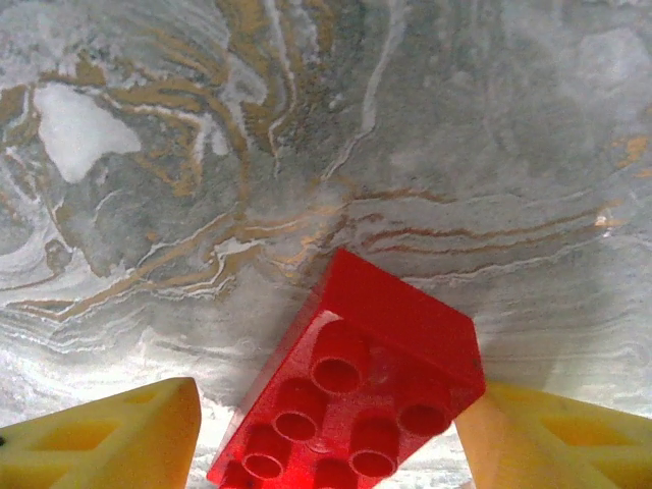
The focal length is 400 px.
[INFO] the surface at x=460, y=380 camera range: 68 millimetres
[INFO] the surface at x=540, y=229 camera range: 70 millimetres
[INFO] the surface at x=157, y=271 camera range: 91 millimetres
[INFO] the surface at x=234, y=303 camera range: 91 millimetres
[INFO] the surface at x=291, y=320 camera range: 90 millimetres
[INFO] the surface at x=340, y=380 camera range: 69 millimetres
